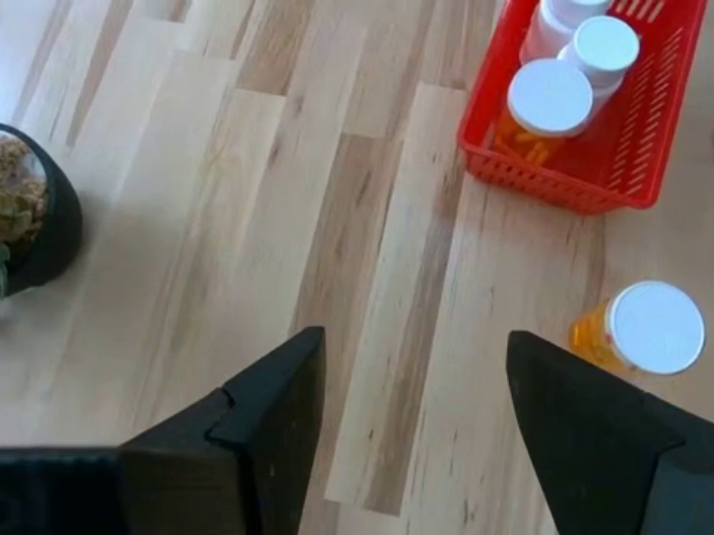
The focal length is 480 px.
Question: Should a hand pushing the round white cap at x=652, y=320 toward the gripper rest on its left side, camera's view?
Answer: no

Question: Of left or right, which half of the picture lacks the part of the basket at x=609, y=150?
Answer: left

